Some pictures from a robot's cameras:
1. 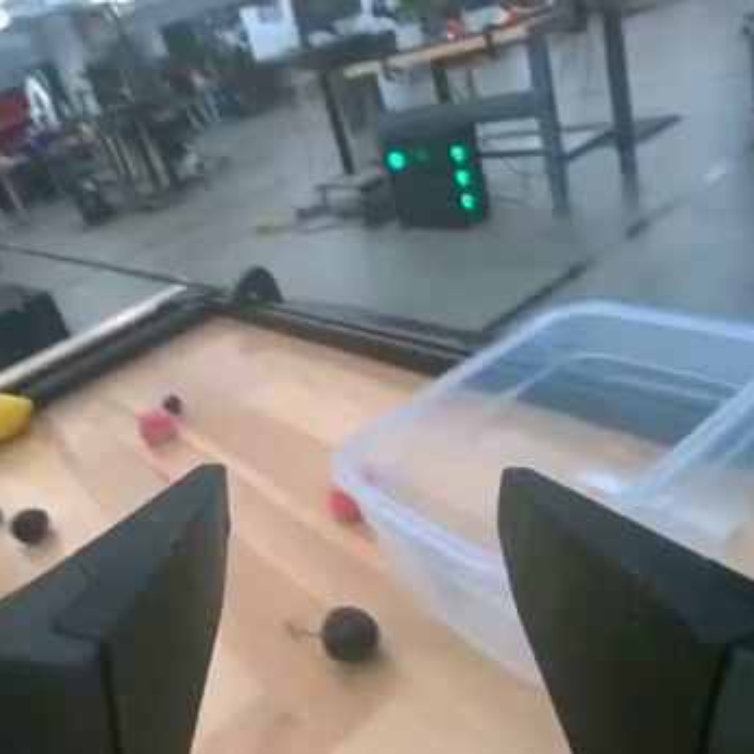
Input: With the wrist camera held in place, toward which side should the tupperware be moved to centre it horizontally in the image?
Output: left
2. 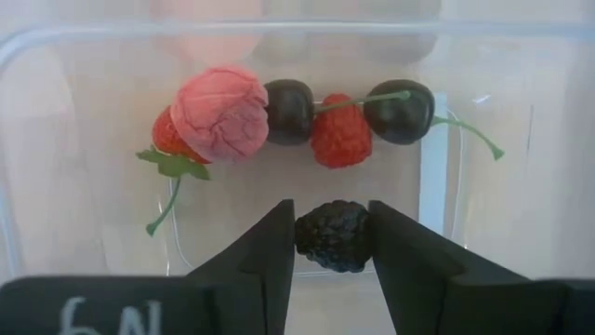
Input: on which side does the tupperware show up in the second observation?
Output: left
